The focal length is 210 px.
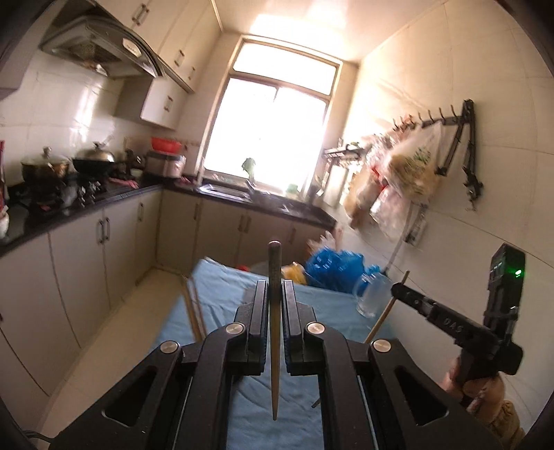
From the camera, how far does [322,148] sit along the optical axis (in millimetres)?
2028

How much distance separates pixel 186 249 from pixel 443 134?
6.272 ft

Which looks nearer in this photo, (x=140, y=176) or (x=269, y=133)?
(x=140, y=176)

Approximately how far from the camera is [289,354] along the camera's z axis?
0.07 meters

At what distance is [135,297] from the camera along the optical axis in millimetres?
1268

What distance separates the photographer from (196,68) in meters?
1.50

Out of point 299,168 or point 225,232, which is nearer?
point 225,232

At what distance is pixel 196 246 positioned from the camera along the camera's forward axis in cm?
170.3

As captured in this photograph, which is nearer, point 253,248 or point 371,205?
point 371,205

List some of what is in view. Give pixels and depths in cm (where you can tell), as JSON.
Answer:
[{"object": "blue-clothed table", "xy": [221, 287], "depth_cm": 62.4}, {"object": "wooden chopstick", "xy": [274, 257]}]

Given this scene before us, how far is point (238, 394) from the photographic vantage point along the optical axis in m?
0.30

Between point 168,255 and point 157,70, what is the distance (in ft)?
4.91

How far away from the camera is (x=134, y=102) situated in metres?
1.12

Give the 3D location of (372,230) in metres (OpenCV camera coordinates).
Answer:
(0.560, -0.007, 1.133)

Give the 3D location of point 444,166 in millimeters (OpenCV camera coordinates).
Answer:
(649, -250, 597)

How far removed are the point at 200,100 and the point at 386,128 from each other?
1.79 metres

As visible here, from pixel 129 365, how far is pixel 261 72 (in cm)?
277.4

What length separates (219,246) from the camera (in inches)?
67.32
